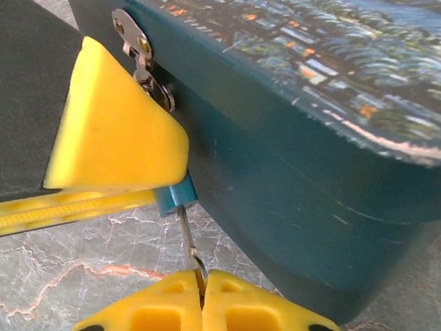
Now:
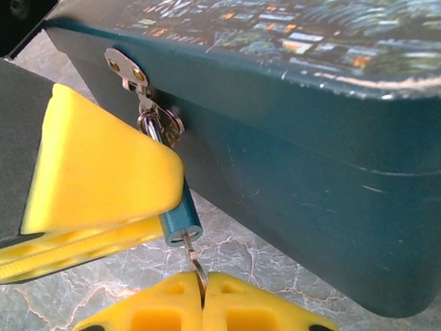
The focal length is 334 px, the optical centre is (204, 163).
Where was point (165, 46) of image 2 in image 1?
moved
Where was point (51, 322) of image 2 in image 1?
[8, 306]
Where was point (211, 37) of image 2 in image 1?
moved
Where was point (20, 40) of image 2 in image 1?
moved
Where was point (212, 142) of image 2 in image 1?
moved
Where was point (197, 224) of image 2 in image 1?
moved
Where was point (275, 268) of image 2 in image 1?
hidden
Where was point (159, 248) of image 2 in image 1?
[154, 221]
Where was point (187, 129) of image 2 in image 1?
moved
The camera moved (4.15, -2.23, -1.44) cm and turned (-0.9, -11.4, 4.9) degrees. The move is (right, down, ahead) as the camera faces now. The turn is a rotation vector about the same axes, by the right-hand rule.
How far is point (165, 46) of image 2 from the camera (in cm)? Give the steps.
Match in image 1: it moved, so can't triangulate
Depth by eye ~ 8.0 cm
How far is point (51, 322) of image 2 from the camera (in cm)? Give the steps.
Match in image 1: (8, 306)
Lens distortion: small
Without the rotation = (8, 306) rotated by (0.9, 11.4, -4.9) degrees = (101, 300)
Shift in x = 101 - 51 = 50 px
Pixels from centre = 101 - 204 = -103 px
Depth = (focal length * move right - pixels from centre * move ahead) / shift = (334 * 4.15 - (-103) * (-1.44)) / 50 = (1386.1 - 148.32) / 50 = 1237.78 / 50 = 24.8 cm
